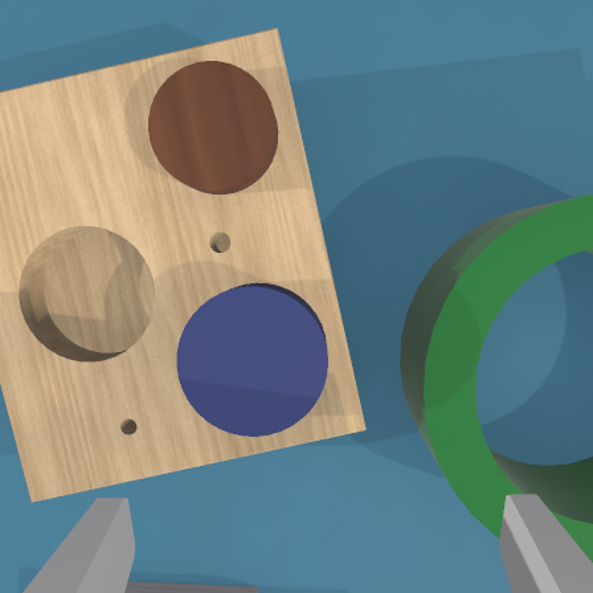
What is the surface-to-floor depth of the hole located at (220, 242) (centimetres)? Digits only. 1.1
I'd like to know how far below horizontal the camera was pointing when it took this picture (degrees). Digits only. 86
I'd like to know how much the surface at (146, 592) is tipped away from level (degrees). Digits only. 90
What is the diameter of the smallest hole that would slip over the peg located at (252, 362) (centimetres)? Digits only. 3.6
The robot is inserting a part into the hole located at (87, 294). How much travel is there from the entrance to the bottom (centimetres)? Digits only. 1.5
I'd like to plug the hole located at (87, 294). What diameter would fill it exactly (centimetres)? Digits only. 3.6
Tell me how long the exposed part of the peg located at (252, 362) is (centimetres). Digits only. 1.8
